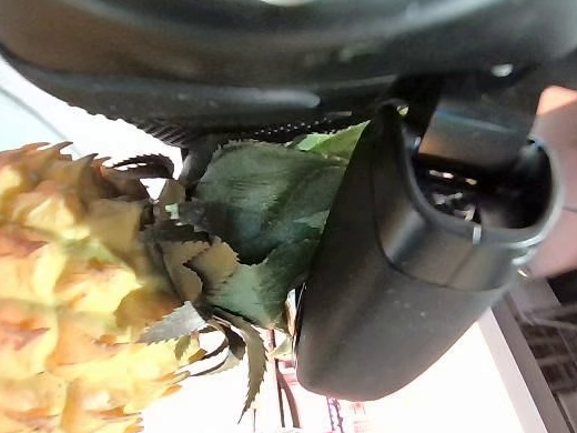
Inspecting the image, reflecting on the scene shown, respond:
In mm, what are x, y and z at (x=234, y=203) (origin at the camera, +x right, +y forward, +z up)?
(-13, 84, 3)

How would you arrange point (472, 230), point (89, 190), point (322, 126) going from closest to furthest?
1. point (472, 230)
2. point (322, 126)
3. point (89, 190)

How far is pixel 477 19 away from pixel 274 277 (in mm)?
61

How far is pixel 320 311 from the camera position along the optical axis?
0.07m

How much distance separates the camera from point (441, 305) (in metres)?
0.06

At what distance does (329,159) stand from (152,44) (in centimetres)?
4.5

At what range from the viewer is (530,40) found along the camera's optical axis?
46 mm

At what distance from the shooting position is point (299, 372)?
0.08 m

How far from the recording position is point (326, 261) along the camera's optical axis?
0.227 ft

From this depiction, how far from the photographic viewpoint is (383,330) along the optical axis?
64 mm

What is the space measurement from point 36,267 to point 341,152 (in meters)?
0.08

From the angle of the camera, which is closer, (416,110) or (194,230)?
(416,110)

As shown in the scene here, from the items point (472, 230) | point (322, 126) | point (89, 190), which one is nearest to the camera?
point (472, 230)

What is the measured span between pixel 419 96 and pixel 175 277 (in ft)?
0.23

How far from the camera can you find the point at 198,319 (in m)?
0.08

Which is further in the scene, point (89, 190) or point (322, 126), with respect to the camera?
point (89, 190)

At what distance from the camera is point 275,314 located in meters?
0.09

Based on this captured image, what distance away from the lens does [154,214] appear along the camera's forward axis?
0.09 metres

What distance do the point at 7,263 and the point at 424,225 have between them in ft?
0.30

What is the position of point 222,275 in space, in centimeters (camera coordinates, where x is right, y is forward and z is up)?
(-1.7, 8.4, -1.5)

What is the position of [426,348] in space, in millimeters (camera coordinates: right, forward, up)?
(28, 66, -26)

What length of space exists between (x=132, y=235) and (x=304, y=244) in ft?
0.15

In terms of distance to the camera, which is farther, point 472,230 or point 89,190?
point 89,190
